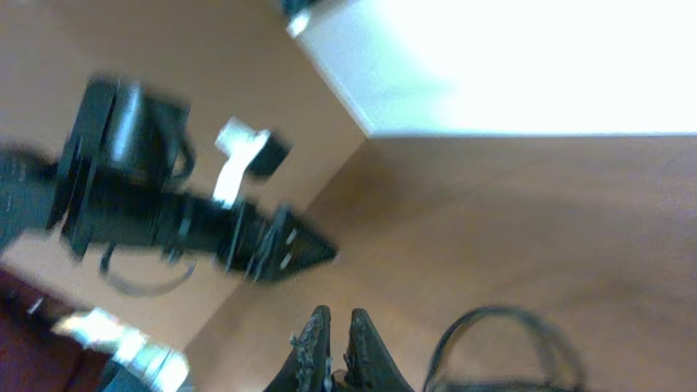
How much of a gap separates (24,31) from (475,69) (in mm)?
866

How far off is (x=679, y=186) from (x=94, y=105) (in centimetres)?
63.5

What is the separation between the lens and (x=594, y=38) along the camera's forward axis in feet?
1.586

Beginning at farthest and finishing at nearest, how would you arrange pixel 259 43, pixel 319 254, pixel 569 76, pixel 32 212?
1. pixel 259 43
2. pixel 569 76
3. pixel 319 254
4. pixel 32 212

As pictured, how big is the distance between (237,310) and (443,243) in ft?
1.762

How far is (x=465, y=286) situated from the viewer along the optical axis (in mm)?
532

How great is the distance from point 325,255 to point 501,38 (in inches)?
19.04

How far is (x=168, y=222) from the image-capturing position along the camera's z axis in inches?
10.86

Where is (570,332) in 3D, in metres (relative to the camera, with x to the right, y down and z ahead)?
(0.261, 0.159, 0.407)

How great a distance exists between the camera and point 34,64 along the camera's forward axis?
693 millimetres

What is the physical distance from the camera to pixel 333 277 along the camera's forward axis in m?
0.736

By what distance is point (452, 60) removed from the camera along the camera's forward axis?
67.9 centimetres

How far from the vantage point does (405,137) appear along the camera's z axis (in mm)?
962

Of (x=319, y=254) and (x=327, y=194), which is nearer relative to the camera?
(x=319, y=254)

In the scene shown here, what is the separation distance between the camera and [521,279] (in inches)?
19.23

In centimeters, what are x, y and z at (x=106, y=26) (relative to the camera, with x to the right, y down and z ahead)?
(-50.4, -35.6, 73.7)

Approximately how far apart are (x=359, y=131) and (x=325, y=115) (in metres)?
0.128

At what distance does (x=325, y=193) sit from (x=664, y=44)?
757mm

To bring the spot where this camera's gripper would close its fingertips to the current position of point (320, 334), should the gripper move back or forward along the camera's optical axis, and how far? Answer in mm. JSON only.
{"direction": "back", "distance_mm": 19}

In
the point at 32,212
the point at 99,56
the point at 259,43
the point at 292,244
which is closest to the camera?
the point at 32,212

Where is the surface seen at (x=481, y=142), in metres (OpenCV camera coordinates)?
(0.290, -0.114, 0.750)

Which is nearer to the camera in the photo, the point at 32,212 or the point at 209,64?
the point at 32,212

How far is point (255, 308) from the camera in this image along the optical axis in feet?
2.711

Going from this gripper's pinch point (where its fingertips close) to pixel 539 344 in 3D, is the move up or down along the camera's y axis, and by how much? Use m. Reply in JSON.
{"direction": "down", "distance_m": 0.143}

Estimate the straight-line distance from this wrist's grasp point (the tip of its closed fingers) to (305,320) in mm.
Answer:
639

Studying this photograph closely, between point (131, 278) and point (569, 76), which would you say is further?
point (131, 278)

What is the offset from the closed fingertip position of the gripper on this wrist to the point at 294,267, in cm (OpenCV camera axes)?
(-4.4, 2.7, 21.3)
